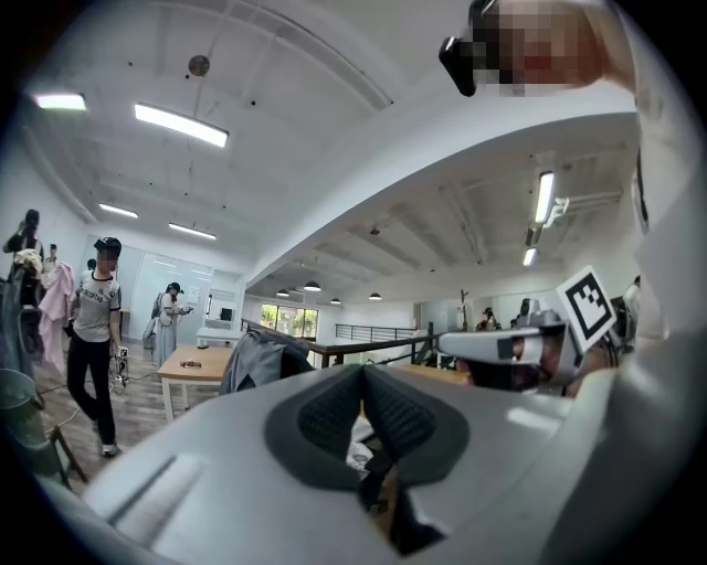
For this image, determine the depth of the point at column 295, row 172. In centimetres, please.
254 centimetres
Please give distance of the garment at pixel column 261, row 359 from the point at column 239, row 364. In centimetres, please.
9 centimetres
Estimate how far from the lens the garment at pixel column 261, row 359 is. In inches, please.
15 inches
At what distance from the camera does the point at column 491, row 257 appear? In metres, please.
4.86 metres
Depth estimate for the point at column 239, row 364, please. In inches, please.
16 inches
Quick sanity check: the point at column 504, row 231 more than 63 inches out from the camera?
yes
